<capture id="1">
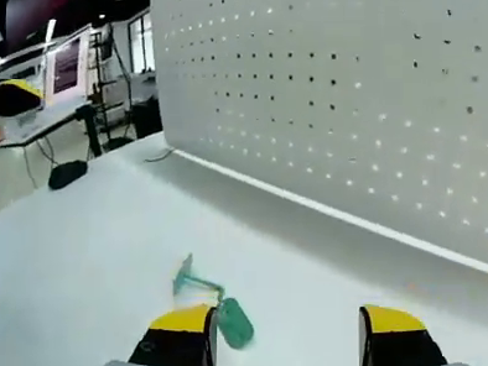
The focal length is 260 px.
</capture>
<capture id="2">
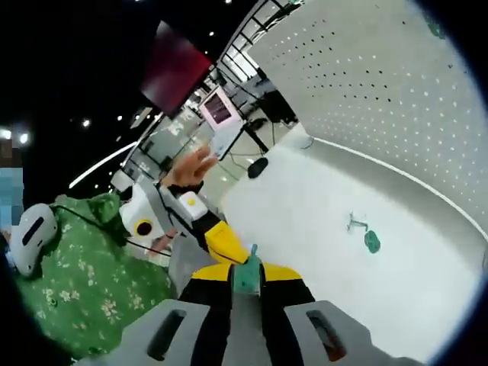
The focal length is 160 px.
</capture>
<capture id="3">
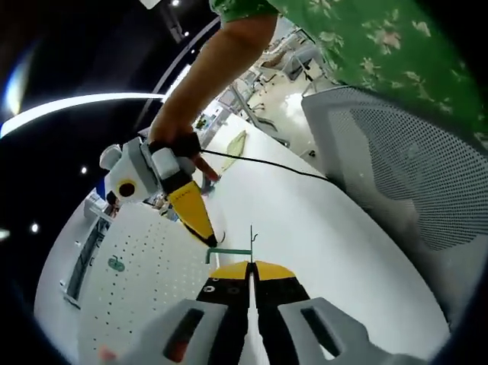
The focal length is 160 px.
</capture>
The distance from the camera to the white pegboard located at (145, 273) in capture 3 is 11.5 inches.
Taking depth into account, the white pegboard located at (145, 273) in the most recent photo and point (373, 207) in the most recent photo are 20.9 inches apart.
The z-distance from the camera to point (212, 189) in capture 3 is 35.7 inches.
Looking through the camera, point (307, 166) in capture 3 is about 15.6 inches away.
